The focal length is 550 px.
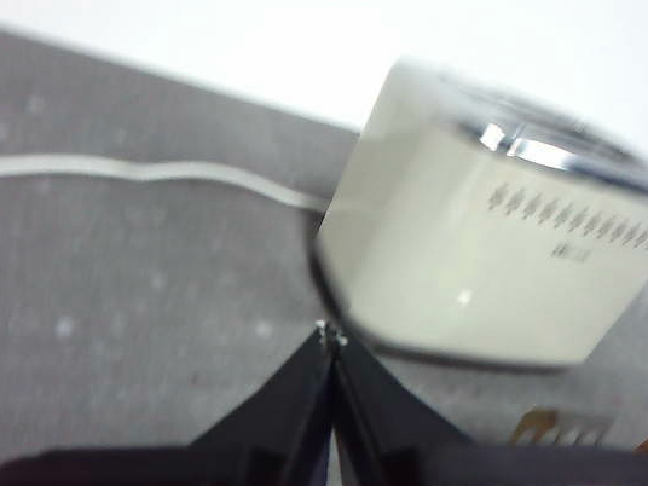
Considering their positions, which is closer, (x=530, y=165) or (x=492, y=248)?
(x=530, y=165)

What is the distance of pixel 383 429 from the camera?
0.275 ft

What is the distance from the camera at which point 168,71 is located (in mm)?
734

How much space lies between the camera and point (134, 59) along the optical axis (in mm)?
713

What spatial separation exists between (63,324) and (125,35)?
1.614 ft

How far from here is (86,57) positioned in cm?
68.1

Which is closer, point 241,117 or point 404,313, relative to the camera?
point 404,313

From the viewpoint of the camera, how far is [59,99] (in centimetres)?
55.8

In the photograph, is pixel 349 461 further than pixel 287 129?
No

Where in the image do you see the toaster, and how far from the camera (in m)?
(504, 254), 0.358 m

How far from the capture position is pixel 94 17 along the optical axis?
669 mm

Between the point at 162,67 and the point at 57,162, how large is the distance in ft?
1.05

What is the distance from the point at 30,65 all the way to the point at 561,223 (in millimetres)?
561

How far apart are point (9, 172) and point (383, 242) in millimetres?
289

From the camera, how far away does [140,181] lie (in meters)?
0.48

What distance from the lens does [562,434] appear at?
0.33m

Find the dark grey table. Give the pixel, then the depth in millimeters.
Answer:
(93, 302), 343 millimeters

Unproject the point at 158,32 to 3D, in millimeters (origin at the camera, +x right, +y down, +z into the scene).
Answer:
(-210, -269, 700)

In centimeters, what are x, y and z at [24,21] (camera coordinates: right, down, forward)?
(-35.3, -26.2, 64.9)
